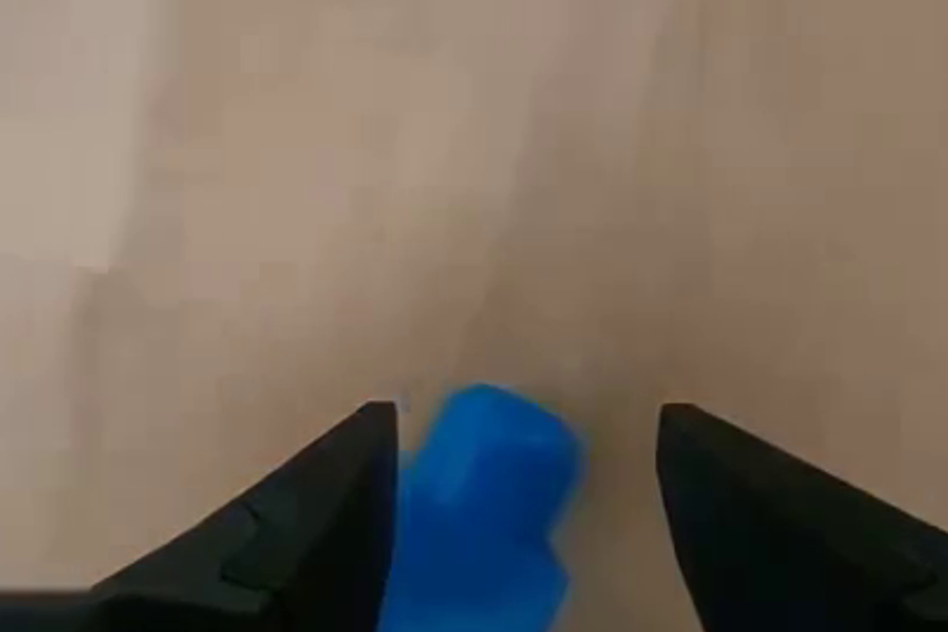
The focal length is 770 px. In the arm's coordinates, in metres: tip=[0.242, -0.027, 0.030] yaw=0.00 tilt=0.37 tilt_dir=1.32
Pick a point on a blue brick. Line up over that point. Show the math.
Blue brick: at (477, 527)
Where the gripper would land: (503, 429)
Error right in the picture ≈ -0.004 m
Error up in the picture ≈ -0.016 m
Picture right, in the arm's axes = (cos(yaw), sin(yaw)) = (cos(0.00), sin(0.00)) = (1.000, 0.000)
Picture up, in the arm's axes = (-sin(yaw), cos(yaw)) = (0.000, 1.000)
Move = error right × picture right + error up × picture up = -0.004 × (1.000, 0.000) + (-0.016) × (0.000, 1.000) = (-0.004, -0.016) m
Target = tip + move = (0.242, -0.027) + (-0.004, -0.016) = (0.238, -0.043) m
Length of the move = √((-0.004)² + (-0.016)²) = 0.016 m
Lined up before the move (within 0.02 m)? 0.016 < 0.02, so yes
